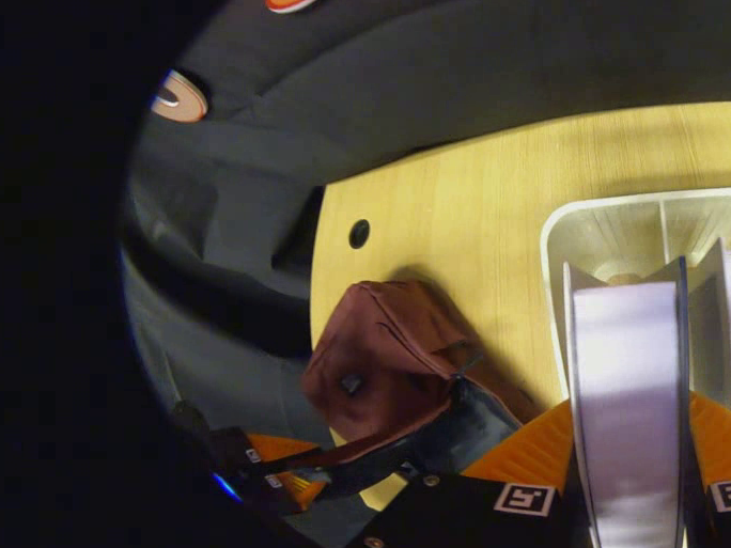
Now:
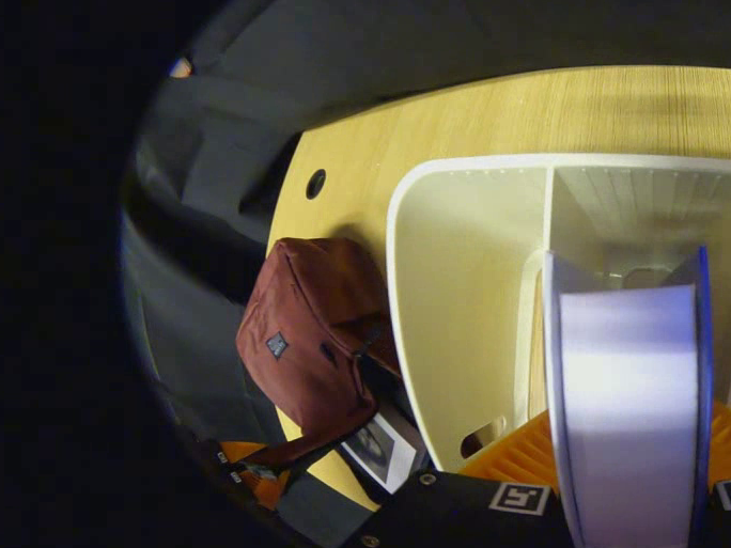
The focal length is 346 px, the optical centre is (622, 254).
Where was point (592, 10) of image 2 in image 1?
[626, 74]
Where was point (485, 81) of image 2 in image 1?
[518, 129]
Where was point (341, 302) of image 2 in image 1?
[432, 333]
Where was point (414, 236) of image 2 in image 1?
[554, 258]
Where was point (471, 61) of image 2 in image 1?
[514, 114]
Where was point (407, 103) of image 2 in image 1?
[444, 152]
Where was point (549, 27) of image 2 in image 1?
[589, 87]
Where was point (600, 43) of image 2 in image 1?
[623, 95]
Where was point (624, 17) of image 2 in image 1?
[648, 77]
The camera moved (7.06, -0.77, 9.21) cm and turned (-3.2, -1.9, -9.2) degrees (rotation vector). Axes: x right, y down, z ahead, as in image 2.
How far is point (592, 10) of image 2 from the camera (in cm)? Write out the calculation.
Same point in image 1: (626, 74)
Lens distortion: too large to triangulate
Depth: about 19.9 cm
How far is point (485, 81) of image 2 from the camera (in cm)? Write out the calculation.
Same point in image 1: (518, 129)
Lens distortion: too large to triangulate
Depth: about 35.3 cm
